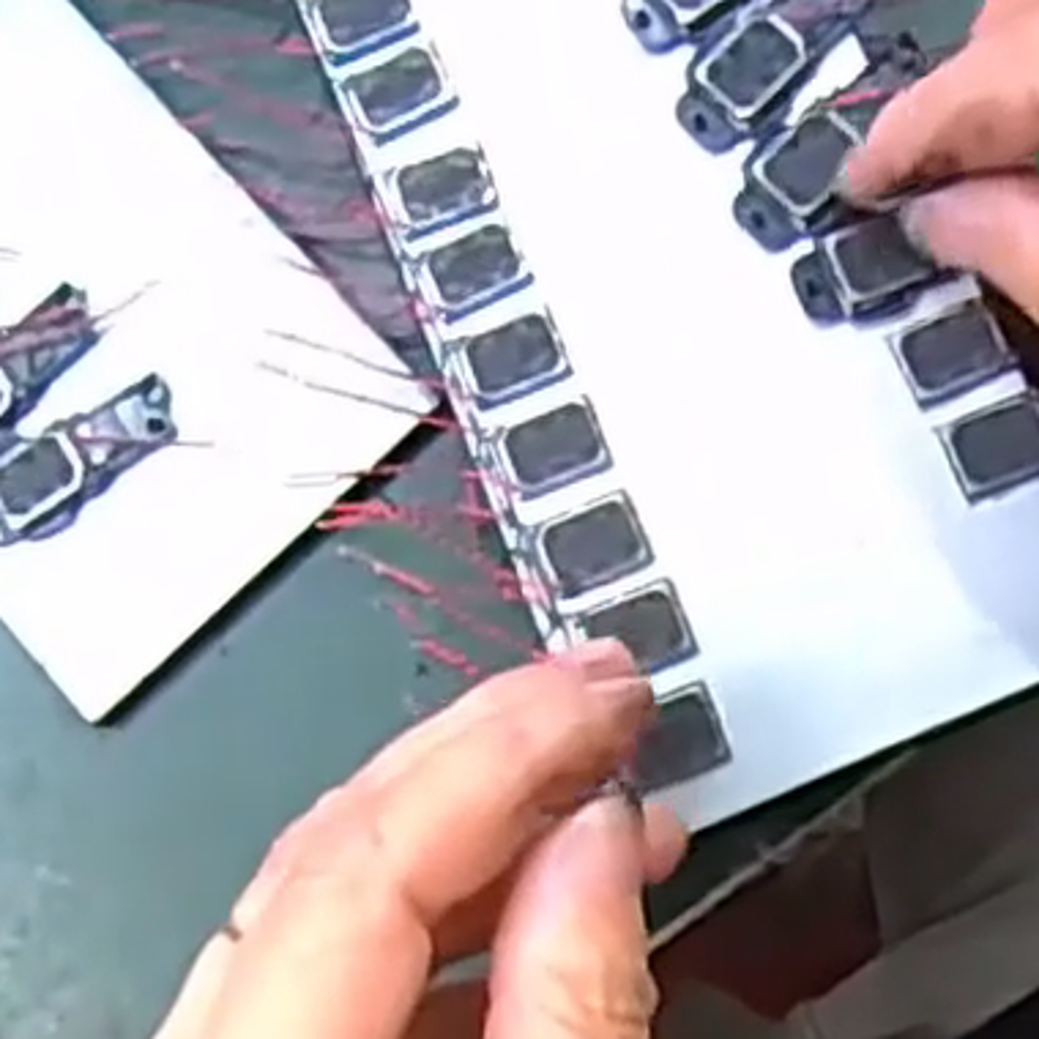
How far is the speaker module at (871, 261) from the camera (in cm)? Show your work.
Endpoints: (804, 310), (910, 241)
Real span ≈ 2.0 cm
Span in pixels = √((910 − 804)² + (310 − 241)²) = 126 px
Focal length ≈ 1810 px
Depth = focal length × real span ÷ span in pixels = 1810 × 2.0 ÷ 126 = 28.7 cm
